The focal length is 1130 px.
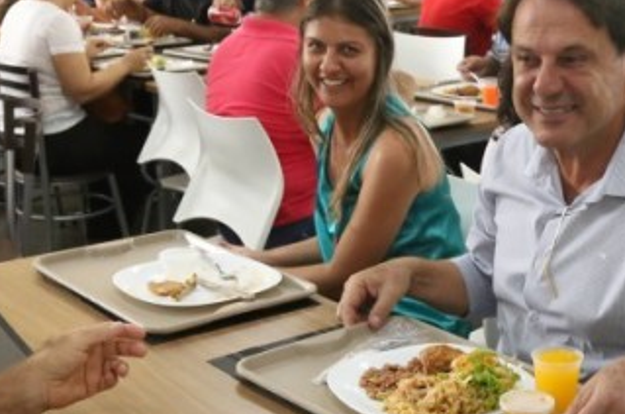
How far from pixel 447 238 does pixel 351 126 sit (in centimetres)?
34

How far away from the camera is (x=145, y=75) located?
16.1 ft

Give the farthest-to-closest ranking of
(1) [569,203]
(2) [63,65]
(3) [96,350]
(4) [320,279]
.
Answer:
1. (2) [63,65]
2. (4) [320,279]
3. (1) [569,203]
4. (3) [96,350]

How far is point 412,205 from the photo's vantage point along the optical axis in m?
2.43

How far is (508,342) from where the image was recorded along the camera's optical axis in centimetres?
204

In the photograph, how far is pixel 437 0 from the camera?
5.69 m

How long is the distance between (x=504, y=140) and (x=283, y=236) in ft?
4.74

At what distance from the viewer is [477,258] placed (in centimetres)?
219

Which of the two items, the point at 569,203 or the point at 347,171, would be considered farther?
the point at 347,171

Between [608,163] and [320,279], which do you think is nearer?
[608,163]

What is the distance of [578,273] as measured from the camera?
1.85 m

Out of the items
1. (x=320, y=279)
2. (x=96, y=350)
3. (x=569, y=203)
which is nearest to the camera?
(x=96, y=350)

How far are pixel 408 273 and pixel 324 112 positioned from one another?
97 centimetres

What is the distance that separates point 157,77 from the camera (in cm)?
415

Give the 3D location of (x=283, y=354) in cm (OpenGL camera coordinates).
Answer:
(-5, -23, -175)

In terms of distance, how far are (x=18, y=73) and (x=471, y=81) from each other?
71.0 inches

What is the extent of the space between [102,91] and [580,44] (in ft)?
10.4

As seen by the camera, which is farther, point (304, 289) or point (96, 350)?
point (304, 289)

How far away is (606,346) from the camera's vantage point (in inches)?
72.4

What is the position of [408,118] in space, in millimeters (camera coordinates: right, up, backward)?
(212, 193, -2482)

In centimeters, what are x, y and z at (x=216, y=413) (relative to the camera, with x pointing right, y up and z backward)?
(-14, -29, -159)

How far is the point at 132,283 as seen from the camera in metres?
2.07
